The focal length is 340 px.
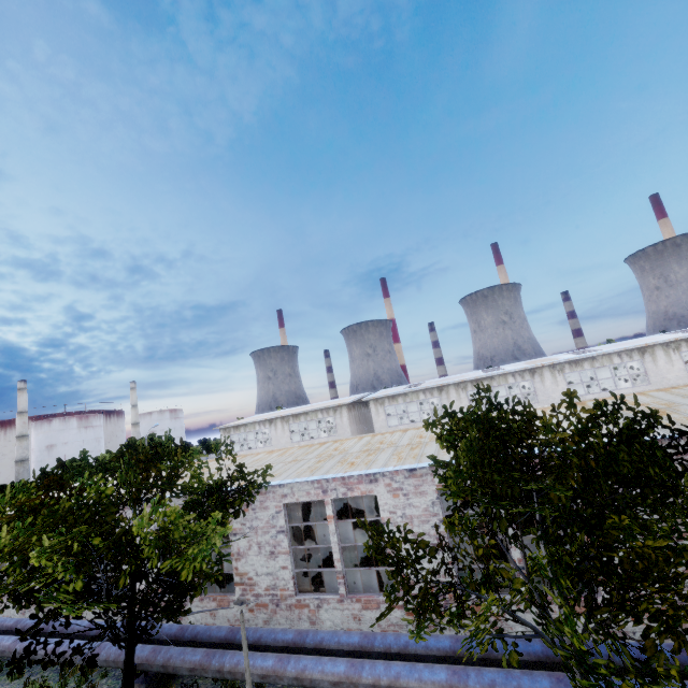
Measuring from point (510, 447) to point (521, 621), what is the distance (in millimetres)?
2969

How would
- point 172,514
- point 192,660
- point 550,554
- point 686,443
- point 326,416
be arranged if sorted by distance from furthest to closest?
point 326,416 → point 192,660 → point 172,514 → point 686,443 → point 550,554

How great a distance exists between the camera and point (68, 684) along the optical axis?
1154 cm

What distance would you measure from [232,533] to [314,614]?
414 cm

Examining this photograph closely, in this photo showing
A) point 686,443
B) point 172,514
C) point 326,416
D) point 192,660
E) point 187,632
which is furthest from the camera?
point 326,416

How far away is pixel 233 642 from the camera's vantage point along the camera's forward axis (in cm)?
1032

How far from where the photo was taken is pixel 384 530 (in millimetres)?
6023

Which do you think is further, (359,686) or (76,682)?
(76,682)

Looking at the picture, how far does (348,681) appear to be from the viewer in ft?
26.3

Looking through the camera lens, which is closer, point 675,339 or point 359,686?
point 359,686

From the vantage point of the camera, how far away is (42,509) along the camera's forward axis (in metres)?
7.84

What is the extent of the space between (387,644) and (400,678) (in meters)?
1.19

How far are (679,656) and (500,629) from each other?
4.71m

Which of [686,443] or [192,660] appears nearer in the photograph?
[686,443]

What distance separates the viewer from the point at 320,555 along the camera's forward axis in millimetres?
18109

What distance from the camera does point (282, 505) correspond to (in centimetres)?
1281

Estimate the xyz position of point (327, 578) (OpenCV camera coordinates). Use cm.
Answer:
(-74, 1049, 1536)

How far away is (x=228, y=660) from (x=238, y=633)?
1168 mm

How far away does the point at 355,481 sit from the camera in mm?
11938

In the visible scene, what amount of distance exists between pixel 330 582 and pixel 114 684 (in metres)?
7.88

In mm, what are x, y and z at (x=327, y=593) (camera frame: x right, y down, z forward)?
(-579, 8679, 11945)

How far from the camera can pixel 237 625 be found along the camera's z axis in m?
12.9

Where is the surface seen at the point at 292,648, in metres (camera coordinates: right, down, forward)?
(-1.43, 8.54, 9.64)
